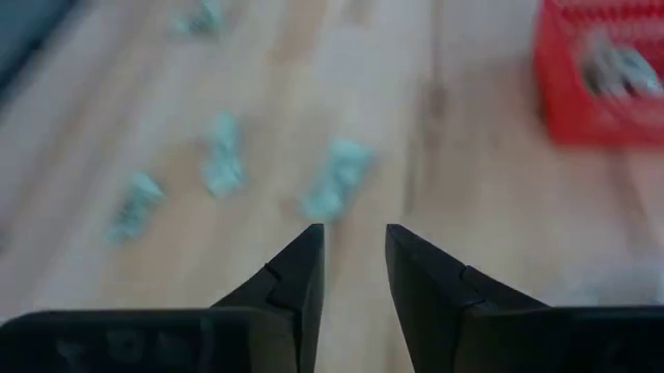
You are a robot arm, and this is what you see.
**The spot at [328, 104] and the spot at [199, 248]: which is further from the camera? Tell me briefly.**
The spot at [328, 104], by depth.

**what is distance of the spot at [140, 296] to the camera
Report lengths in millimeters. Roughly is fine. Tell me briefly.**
Estimated at 203 mm.

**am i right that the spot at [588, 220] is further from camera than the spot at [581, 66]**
Nope.

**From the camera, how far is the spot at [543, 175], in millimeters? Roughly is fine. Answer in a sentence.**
Its depth is about 207 mm.

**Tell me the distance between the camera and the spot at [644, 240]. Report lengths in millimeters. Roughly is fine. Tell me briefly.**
Maybe 181 mm.

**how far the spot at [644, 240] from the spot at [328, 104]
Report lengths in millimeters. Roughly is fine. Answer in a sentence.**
That's roughly 208 mm.

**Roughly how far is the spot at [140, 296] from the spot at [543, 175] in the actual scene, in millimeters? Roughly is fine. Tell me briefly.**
Around 256 mm, point to point.

